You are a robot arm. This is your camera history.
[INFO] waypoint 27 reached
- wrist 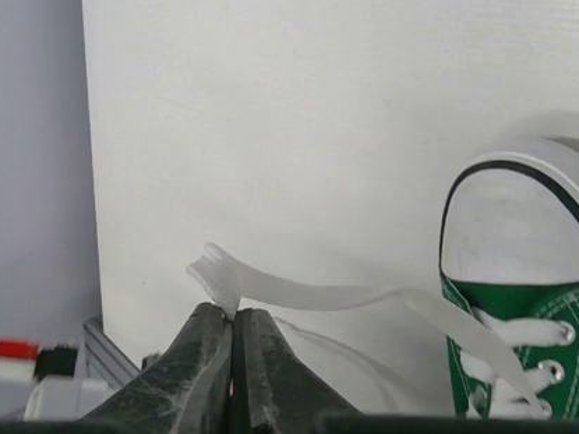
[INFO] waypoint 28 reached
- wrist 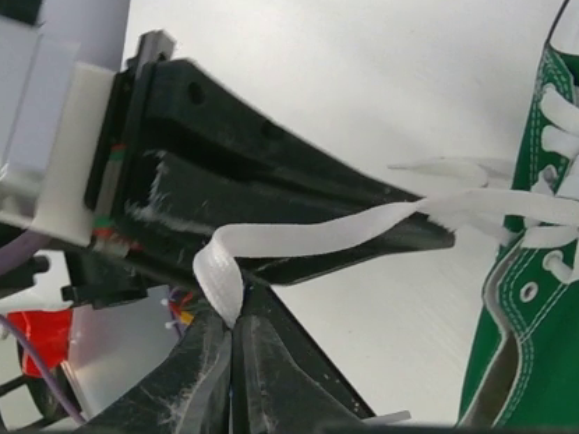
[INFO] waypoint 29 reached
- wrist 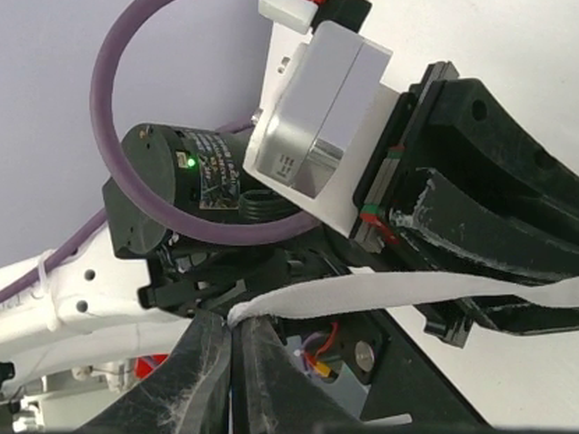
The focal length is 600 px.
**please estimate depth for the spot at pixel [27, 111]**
Around 0.684 m

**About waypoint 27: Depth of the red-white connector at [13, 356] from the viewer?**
Around 0.215 m

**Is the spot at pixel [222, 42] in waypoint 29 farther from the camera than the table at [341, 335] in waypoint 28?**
Yes

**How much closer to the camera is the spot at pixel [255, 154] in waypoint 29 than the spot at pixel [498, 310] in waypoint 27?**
0.060 m

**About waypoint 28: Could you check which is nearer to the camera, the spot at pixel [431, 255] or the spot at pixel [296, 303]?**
The spot at pixel [431, 255]

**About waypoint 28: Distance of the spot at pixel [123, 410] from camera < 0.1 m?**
Yes

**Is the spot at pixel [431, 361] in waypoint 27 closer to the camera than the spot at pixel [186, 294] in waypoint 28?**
Yes

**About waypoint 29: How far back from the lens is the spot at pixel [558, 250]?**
Around 0.213 m

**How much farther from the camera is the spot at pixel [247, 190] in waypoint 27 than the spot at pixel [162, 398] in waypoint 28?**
0.368 m

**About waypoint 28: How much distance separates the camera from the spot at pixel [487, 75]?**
Around 0.345 m

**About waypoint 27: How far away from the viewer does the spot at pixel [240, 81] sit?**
Around 0.436 m

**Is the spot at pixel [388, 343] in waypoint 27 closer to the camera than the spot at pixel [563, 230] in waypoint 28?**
No

